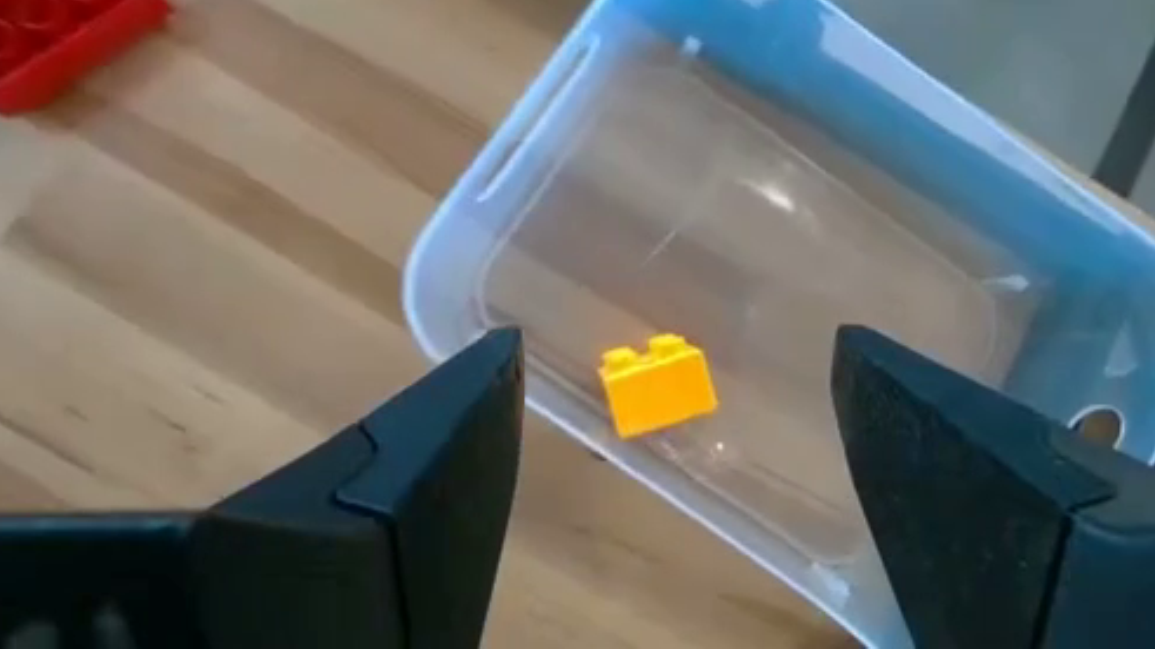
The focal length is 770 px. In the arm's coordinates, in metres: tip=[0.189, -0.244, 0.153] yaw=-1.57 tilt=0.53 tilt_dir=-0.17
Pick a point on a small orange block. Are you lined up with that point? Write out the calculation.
Small orange block: at (659, 389)
Spot straight below the gripper: (604, 354)
Gap right in the image ≈ 0.017 m
Gap up in the image ≈ -0.010 m
Image right, in the arm's axes = (cos(yaw), sin(yaw)) = (cos(-1.57), sin(-1.57)) = (0.001, -1.000)
Image up, in the arm's axes = (-sin(yaw), cos(yaw)) = (1.000, 0.001)
Move = gap right × image right + gap up × image up = 0.017 × (0.001, -1.000) + (-0.010) × (1.000, 0.001) = (-0.010, -0.017) m
New position = tip + move = (0.189, -0.244) + (-0.010, -0.017) = (0.179, -0.261) m
Distance to move = √((-0.010)² + (-0.017)²) = 0.01972 m
Lined up (within 0.02 m)? 0.01972 < 0.02, so yes
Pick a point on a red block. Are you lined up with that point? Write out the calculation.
Red block: at (69, 5)
Spot straight below the gripper: (604, 354)
Gap right in the image ≈ -0.174 m
Gap up in the image ≈ 0.111 m
Image right, in the arm's axes = (cos(yaw), sin(yaw)) = (cos(-1.57), sin(-1.57)) = (0.001, -1.000)
Image up, in the arm's axes = (-sin(yaw), cos(yaw)) = (1.000, 0.001)
Move = gap right × image right + gap up × image up = -0.174 × (0.001, -1.000) + 0.111 × (1.000, 0.001) = (0.111, 0.174) m
New position = tip + move = (0.189, -0.244) + (0.111, 0.174) = (0.300, -0.070) m
Distance to move = √(0.111² + 0.174²) = 0.206 m
Lined up (within 0.02 m)? 0.206 ≥ 0.02, so no
